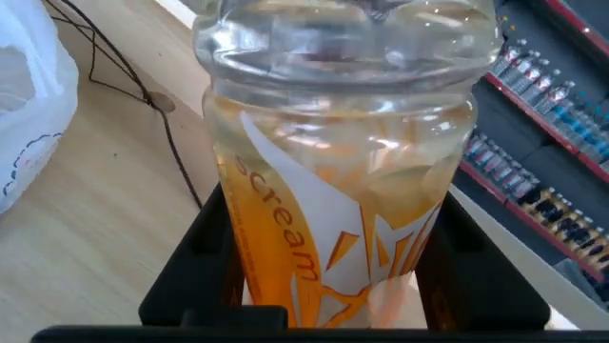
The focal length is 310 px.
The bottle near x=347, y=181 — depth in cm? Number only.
6.9
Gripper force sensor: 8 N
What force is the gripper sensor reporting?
The gripper force sensor reads 8 N.
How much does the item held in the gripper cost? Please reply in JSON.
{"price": null, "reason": "The photo doesn't show what the item costs, so I can't tell."}
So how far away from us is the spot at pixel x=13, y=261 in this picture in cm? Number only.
24.4
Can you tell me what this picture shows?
A gripper is holding a clear plastic bottle with an orange and white label over a light wood-coloured surface, with shelves of bottles in the background.
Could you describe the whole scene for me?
A clear bottle with an orange and white label sits between the black fingers of a gripper, above a pale wood-look surface. A white plastic bag and a dark cable are on the left. On the right, rows of bottles stand on dark shelves with red edges, and the whole view is tilted.
